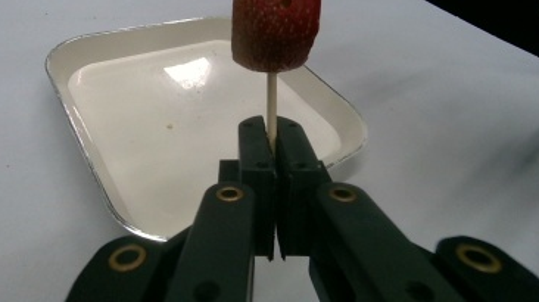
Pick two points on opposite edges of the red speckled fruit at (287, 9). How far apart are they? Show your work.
Physical span ≈ 2.2 cm
Edges: (232, 8), (318, 11)
Span in the image = √((318 − 232)² + (11 − 8)²) = 86 px
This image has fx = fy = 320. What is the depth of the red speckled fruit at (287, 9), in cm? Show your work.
Depth = focal length × physical span / span in the image = 320 × 2.2 / 86 = 8.2 cm
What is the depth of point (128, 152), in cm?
16.3
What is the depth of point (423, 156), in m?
0.207
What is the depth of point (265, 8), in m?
0.077
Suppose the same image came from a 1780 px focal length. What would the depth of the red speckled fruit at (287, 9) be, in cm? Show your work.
Depth = focal length × physical span / span in the image = 1780 × 2.2 / 86 = 45.5 cm
